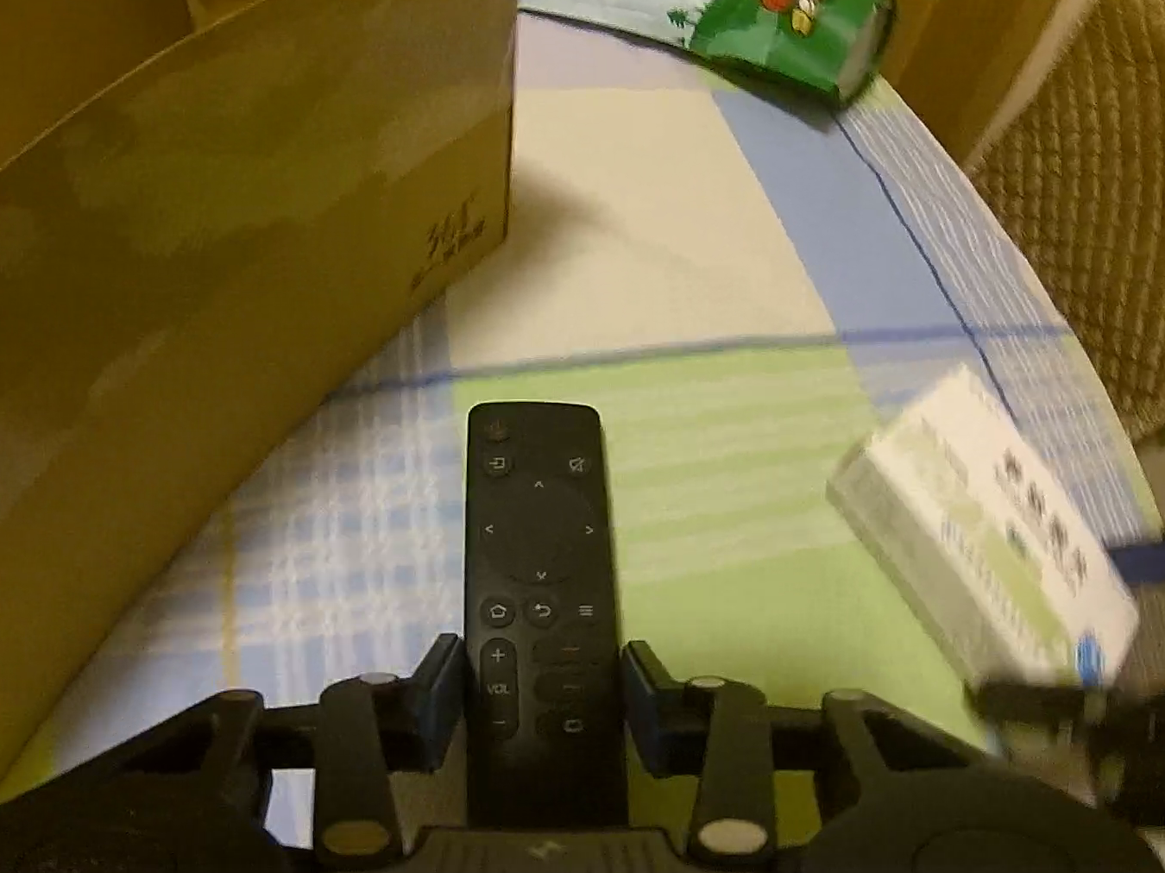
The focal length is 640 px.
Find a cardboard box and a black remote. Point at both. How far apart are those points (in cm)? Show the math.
Cardboard box: at (151, 291), depth ≈ 10.8 cm
Black remote: at (538, 587), depth ≈ 15.6 cm
Difference in the image plane ≈ 10.1 cm
Depth difference = 15.6 - 10.8 = 4.8 cm
Straight-line distance = √(difference in the image plane² + depth difference²) = √(10.1² + 4.8²) = 11.2 cm
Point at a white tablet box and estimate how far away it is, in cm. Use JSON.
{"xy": [980, 542], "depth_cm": 16.0}
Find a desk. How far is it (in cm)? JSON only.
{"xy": [645, 230], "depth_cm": 23.6}
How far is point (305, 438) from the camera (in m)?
0.19
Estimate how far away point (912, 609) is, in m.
0.18
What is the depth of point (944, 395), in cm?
18.2
